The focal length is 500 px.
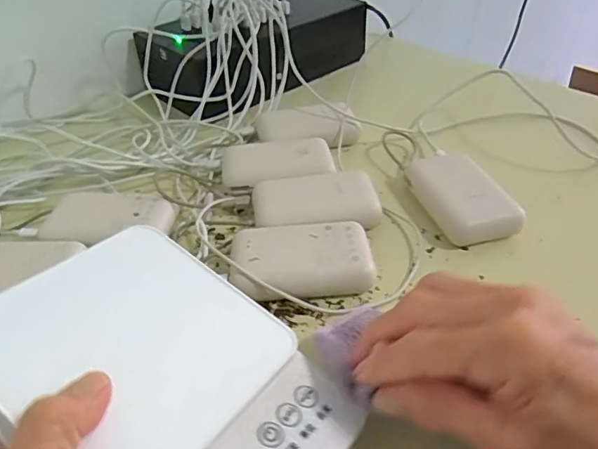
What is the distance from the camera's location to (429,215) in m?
0.421

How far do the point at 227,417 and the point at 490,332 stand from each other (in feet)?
0.394

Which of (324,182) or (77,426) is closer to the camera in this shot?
(77,426)

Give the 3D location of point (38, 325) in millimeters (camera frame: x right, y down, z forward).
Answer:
(-122, 47, 232)

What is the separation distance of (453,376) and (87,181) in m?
0.389

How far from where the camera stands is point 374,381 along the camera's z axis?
0.776 feet

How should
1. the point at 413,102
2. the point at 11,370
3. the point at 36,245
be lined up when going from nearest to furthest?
the point at 11,370 < the point at 36,245 < the point at 413,102

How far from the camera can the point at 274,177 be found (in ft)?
1.454

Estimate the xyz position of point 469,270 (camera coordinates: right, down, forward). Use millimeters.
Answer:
(129, 35, 381)

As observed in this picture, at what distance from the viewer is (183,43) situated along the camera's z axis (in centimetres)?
57.9

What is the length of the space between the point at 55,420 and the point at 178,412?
52mm

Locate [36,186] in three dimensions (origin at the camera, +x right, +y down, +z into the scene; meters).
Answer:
(-0.245, -0.036, 0.465)

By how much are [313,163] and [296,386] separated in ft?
0.787

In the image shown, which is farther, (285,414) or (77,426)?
(285,414)

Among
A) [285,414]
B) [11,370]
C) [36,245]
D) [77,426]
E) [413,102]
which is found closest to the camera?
[77,426]

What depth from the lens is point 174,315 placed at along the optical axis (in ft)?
0.846

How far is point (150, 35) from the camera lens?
56.7 cm

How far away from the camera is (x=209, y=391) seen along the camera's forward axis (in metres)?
0.231

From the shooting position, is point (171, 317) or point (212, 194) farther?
point (212, 194)

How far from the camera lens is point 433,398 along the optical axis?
21.6 cm

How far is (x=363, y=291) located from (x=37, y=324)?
0.211 meters

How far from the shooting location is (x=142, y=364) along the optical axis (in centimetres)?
23.3

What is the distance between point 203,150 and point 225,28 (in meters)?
0.137
